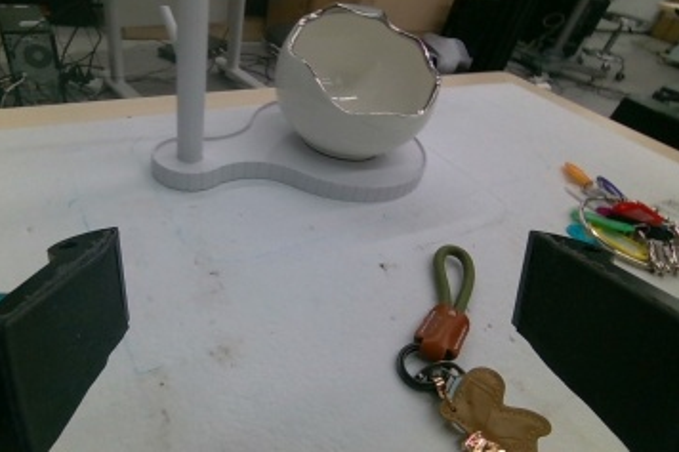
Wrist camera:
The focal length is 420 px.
### Is the white bowl more than 30 centimetres wide, edge to edge? (yes/no)
No.

### I'd like the distance from the camera to the white bowl. Round it.
It's 39 centimetres away.

